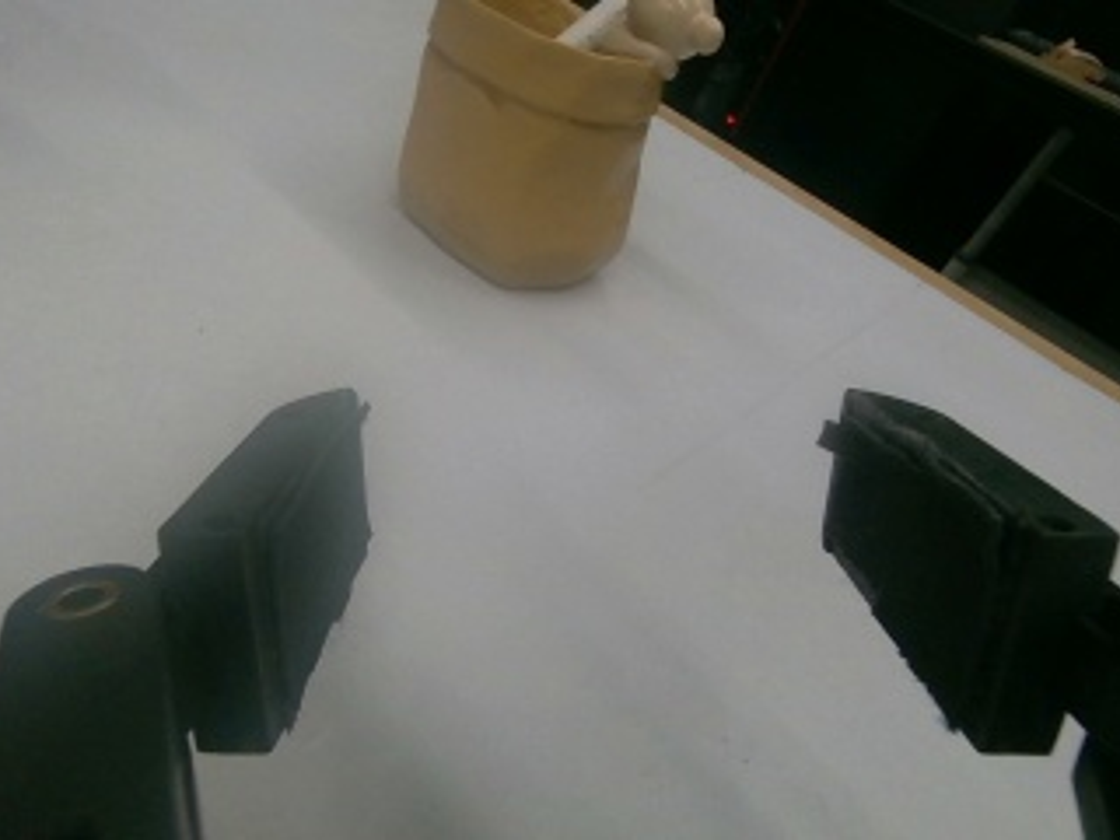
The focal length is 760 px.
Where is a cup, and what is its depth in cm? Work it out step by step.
Location: (530, 155)
Edge pixels: (409, 116), (638, 166)
Apparent size = √((638 - 409)² + (166 - 116)²) = 234 px
True size ≈ 7.7 cm
Depth = focal length · true size / apparent size = 760 · 7.7 / 234 = 25.0 cm
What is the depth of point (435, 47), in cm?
23.4
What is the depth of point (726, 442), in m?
0.232
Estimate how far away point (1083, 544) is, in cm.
6.8
